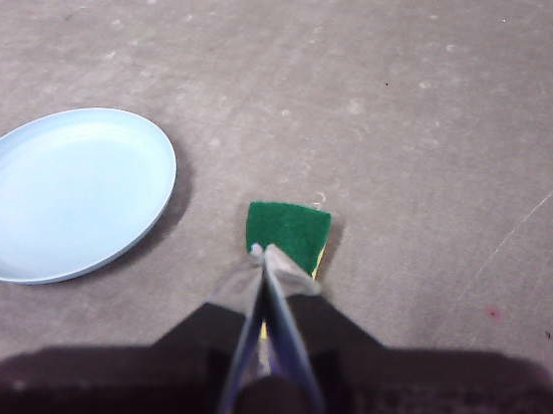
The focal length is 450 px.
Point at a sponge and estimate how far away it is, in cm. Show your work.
Location: (287, 227)
Endpoints: (247, 227), (325, 246)
Size in pixels = sqrt((325 - 247)^2 + (246 - 227)^2) = 80 px
True size ≈ 6.3 cm
Distance from the camera = focal length * true size / size in pixels = 450 * 6.3 / 80 = 35.4 cm
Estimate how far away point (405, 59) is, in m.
0.53
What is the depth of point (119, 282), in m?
0.36
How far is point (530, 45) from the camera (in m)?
0.54
